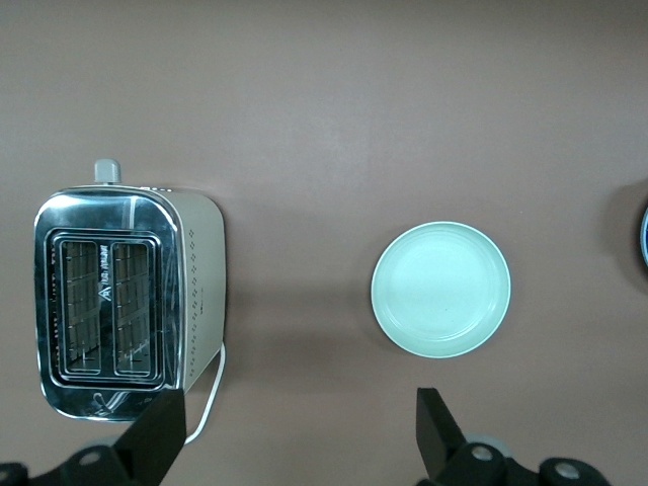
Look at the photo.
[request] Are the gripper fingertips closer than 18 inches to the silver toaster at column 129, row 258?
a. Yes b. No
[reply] a
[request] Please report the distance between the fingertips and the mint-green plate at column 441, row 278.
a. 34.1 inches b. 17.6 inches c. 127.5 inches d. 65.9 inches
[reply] b
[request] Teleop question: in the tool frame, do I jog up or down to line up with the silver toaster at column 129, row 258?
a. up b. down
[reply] a
